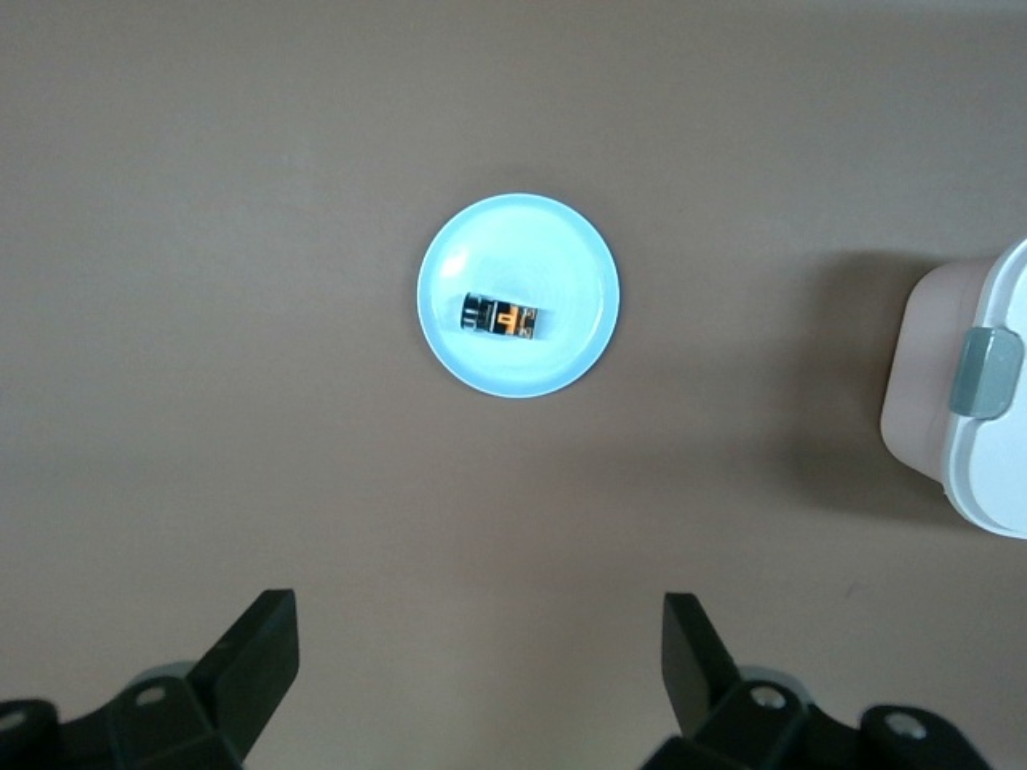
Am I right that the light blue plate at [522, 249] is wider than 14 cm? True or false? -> True
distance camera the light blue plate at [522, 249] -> ~57.8 cm
